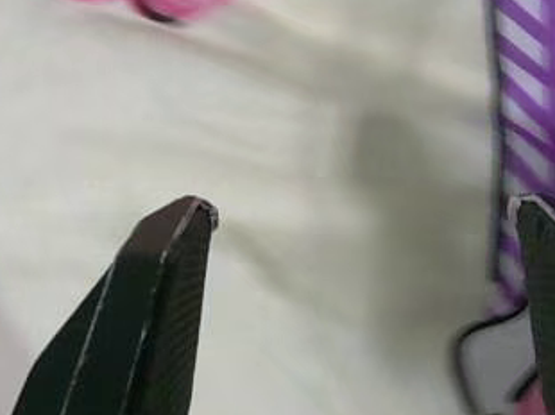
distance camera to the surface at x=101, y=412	2.9in
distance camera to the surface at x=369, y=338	7.9in
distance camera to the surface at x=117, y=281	3.4in
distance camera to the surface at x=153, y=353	3.2in
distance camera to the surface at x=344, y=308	8.1in
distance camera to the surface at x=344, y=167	8.2in
